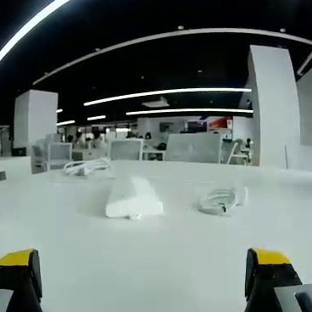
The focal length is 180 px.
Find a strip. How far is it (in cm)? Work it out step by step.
Position in the image: (133, 197)
Opposite edges: (108, 197), (159, 197)
Size in the image = 159 − 108 = 51 px
Physical size ≈ 9.1 cm
Depth = focal length × physical size / size in the image = 180 × 9.1 / 51 = 32.1 cm
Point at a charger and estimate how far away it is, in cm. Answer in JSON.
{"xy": [220, 199], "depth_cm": 32.3}
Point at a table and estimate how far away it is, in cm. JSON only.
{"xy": [144, 252], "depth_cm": 19.6}
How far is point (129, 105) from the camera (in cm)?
465.5
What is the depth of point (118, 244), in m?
0.21
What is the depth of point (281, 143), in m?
2.06
